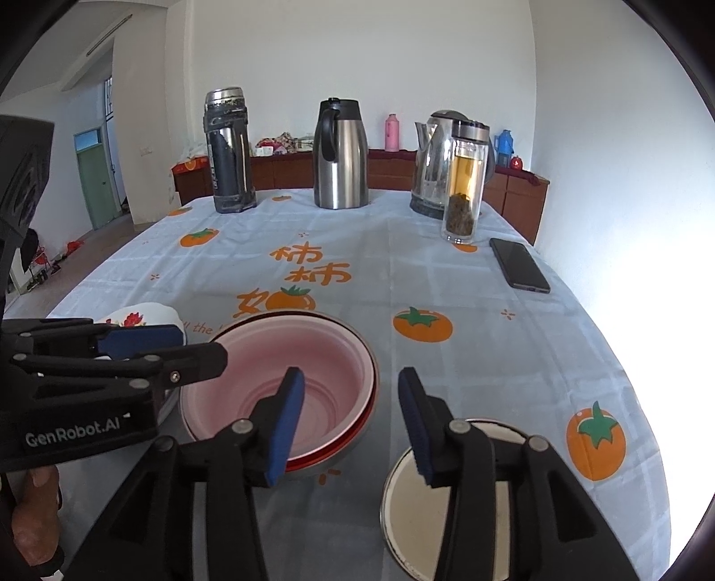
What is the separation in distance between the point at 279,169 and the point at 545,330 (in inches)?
92.53

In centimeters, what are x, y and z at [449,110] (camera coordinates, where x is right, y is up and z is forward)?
(21.4, 41.9, 44.8)

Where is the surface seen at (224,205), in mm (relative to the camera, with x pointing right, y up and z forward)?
(-313, 252, 604)

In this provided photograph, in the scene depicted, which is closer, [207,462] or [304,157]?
[207,462]

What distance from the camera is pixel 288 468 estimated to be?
108 millimetres

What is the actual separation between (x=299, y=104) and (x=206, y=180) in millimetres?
1151

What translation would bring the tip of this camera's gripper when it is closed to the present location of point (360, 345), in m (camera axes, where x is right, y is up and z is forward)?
(0.006, 0.012, 0.041)

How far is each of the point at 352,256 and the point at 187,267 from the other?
10.71 inches

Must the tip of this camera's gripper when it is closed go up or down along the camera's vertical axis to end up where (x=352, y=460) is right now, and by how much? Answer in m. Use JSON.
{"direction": "down", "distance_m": 0.070}

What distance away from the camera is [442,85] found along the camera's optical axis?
5.725 feet

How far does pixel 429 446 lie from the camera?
0.238ft

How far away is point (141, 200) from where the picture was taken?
2806mm

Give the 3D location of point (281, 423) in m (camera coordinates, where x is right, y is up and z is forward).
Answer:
(-0.023, -0.039, 0.084)

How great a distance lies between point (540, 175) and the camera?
185.0 cm

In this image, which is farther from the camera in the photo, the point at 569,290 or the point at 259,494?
the point at 569,290

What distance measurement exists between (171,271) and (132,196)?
13.185ft

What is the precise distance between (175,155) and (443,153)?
327.6 centimetres

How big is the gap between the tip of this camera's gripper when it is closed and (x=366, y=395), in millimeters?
15

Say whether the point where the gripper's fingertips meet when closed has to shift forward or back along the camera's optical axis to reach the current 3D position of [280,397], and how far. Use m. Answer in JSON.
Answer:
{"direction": "back", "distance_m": 0.032}

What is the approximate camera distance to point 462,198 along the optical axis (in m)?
0.411

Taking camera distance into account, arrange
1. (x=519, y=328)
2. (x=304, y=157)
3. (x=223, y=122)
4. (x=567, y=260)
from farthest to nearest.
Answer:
(x=304, y=157) → (x=567, y=260) → (x=223, y=122) → (x=519, y=328)

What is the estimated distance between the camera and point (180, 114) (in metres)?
2.073

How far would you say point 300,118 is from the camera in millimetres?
2145

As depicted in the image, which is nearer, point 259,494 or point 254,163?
point 259,494

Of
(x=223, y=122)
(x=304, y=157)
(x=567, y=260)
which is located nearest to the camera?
(x=223, y=122)

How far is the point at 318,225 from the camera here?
1.665 feet

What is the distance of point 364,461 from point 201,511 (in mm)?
123
